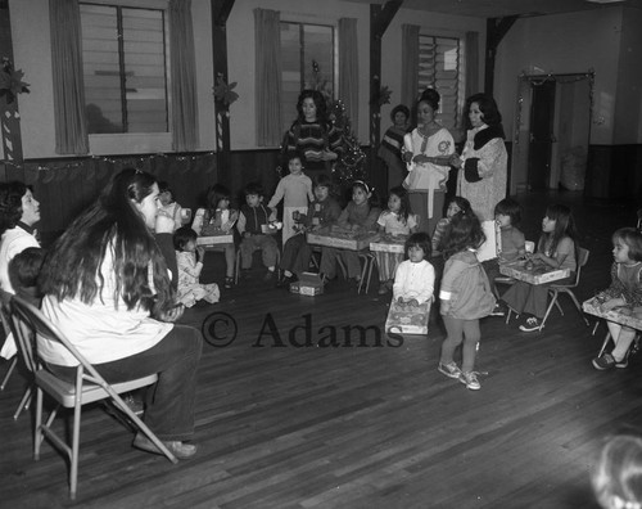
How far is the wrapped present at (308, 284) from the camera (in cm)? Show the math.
Edges: (290, 284), (323, 284)
Physical size ≈ 30.4 cm
Size in the image = 323 − 290 = 33 px
Focal length ≈ 730 px
Depth = focal length × physical size / size in the image = 730 × 30.4 / 33 = 672.5 cm
